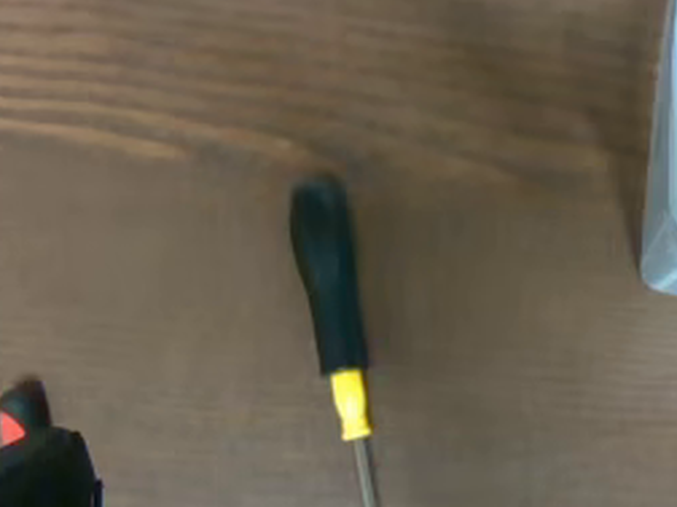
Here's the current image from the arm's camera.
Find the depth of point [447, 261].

35.2cm

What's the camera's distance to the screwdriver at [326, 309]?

33.9cm

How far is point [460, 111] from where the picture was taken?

37.0cm

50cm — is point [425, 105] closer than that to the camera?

yes

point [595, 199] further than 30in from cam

no

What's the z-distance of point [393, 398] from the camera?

33.9cm

